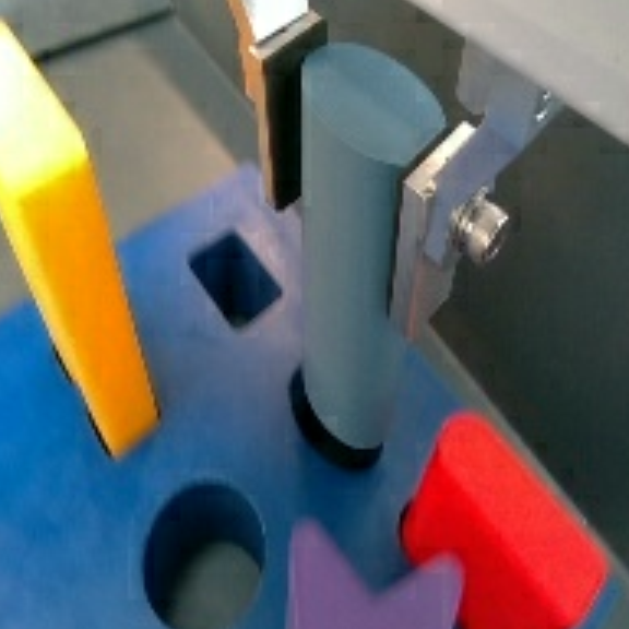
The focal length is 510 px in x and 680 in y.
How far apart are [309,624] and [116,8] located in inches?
17.28

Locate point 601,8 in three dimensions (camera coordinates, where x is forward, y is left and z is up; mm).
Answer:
(62, -35, 28)

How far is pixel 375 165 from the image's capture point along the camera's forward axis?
0.117m

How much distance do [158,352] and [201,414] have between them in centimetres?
3.0

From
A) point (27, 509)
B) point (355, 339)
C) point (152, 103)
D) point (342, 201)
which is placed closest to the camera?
point (342, 201)

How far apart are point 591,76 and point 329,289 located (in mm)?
87

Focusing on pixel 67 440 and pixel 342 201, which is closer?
pixel 342 201

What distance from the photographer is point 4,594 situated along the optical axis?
171 mm

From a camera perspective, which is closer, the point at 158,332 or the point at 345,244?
the point at 345,244

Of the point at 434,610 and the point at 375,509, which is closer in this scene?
the point at 434,610

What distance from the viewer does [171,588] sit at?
0.221 metres

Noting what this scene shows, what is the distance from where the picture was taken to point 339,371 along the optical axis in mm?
163

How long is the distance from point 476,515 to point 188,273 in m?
0.156

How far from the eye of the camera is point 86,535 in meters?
0.182

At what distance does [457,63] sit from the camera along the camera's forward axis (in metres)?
0.248

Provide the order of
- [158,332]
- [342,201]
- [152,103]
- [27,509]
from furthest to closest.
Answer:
[152,103] → [158,332] → [27,509] → [342,201]

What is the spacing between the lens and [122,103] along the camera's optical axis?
15.02 inches

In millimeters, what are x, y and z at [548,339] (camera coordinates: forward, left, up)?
(248, -116, -9)

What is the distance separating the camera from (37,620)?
16.8 cm

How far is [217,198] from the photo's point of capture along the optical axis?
0.268 m

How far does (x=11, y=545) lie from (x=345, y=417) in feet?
0.401

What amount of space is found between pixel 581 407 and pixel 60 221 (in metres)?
0.228

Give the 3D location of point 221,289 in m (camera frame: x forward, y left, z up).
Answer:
(0.277, 0.050, 0.010)
